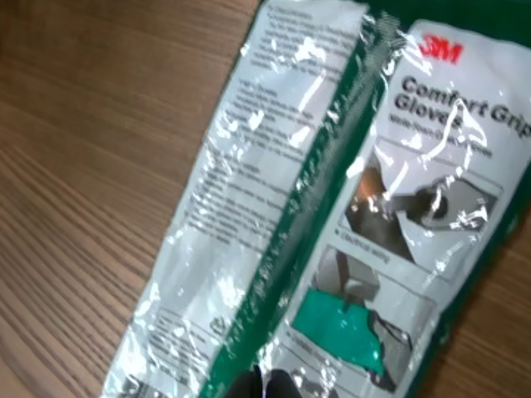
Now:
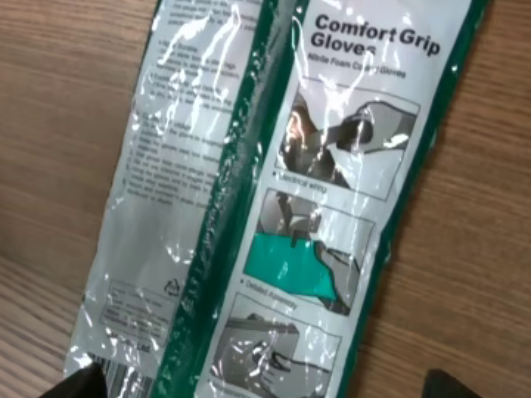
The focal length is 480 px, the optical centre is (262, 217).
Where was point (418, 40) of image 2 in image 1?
moved
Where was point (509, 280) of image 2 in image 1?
out of view
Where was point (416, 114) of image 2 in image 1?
moved
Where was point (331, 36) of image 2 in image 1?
moved
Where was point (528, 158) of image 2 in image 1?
out of view
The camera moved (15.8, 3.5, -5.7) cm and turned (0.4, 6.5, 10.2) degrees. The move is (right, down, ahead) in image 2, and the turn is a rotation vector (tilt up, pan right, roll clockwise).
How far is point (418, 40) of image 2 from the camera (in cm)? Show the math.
In image 1: it moved, so can't triangulate
Depth by eye ≈ 17.8 cm
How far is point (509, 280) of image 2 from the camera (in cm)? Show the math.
In image 1: out of view, so can't triangulate
Depth by eye ≈ 18.1 cm
